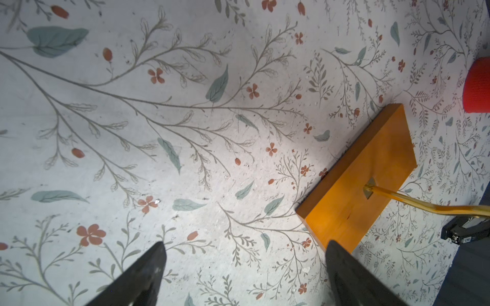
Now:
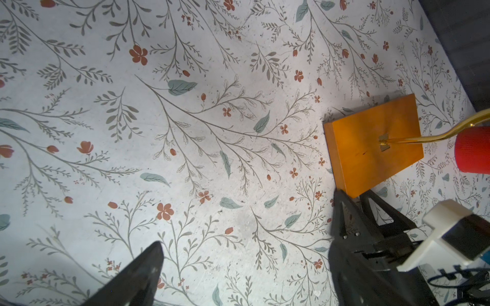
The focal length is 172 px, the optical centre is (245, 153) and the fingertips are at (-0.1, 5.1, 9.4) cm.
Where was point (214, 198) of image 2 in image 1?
[163, 203]
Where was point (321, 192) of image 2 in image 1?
[308, 166]
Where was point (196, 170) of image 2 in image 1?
[125, 172]
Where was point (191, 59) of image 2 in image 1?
out of view
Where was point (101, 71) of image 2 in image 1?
out of view
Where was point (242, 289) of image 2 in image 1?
[220, 289]
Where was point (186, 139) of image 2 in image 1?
[96, 130]
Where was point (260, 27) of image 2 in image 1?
out of view
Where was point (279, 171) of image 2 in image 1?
[251, 151]
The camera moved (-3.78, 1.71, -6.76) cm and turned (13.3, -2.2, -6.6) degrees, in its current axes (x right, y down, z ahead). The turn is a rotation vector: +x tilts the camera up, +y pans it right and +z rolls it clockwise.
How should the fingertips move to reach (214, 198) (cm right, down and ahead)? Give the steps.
Match in image 1: (163, 203)
Lens distortion: small
Without the rotation = (163, 203) rotated by (-13.3, 2.2, 6.6) degrees = (156, 238)
Shift in x = 156 - 214 = -58 px
Pixels from centre = 156 - 245 = -89 px
Depth = (focal length * move right - pixels from centre * move ahead) / shift = (172 * (-3.78) - (-89) * (-6.76)) / (-58) = (-650.16 - 601.64) / (-58) = -1251.8 / (-58) = 21.6 cm
Right of the camera ~ -3.8 cm
Down from the camera ~ 5.3 cm
From the fingertips = (right, down, depth) - fingertips = (-3.8, 5.3, 21.6) - (-0.1, 5.1, 9.4) = (-3.7, 0.2, 12.2) cm
Between the fingers? no
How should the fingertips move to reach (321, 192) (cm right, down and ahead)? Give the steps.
Match in image 1: (308, 166)
Lens distortion: small, but non-square pixels can throw off triangulation
Depth ~ 27.6 cm
Right of the camera ~ 12.2 cm
Down from the camera ~ 5.9 cm
From the fingertips = (right, down, depth) - fingertips = (12.2, 5.9, 27.6) - (-0.1, 5.1, 9.4) = (12.3, 0.8, 18.2) cm
Between the fingers? no
